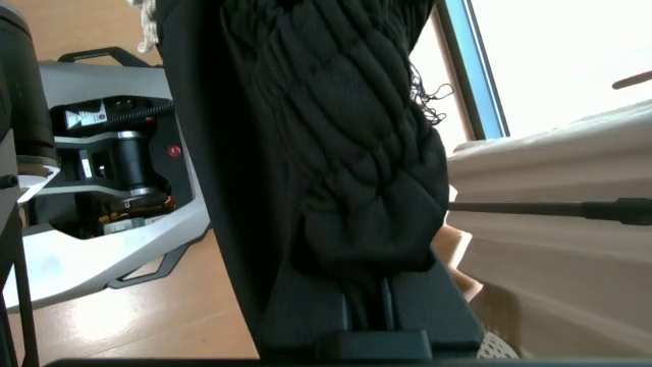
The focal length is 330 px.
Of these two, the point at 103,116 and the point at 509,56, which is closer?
the point at 103,116

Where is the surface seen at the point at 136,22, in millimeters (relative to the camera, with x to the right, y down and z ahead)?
(-598, -510, 1025)

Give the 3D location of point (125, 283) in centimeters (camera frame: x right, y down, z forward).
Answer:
(-48.2, 24.2, 78.6)

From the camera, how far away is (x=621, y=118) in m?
0.519

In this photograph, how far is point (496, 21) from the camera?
3.867ft

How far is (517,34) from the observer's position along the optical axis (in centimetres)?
113.2

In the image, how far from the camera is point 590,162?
23.31 inches

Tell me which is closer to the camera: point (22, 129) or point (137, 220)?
point (22, 129)

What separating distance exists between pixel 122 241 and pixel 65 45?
66.6cm

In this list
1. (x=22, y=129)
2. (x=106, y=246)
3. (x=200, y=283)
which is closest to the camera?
(x=22, y=129)

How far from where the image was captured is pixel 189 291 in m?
1.032

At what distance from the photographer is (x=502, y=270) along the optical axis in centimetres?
91.6

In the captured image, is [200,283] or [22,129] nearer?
[22,129]

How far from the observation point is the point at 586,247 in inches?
25.61

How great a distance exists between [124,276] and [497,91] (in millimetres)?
1312

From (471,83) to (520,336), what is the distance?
0.827m

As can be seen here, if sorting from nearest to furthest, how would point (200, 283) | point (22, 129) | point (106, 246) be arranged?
point (22, 129) → point (106, 246) → point (200, 283)

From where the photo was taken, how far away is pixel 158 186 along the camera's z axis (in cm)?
85.7

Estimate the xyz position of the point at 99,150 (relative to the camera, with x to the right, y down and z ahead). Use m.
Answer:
(-0.537, -0.080, 0.772)

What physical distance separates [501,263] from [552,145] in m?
0.404

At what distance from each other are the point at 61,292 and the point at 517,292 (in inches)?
43.60

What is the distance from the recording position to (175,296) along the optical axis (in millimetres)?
1020

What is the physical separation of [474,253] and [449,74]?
64.4cm
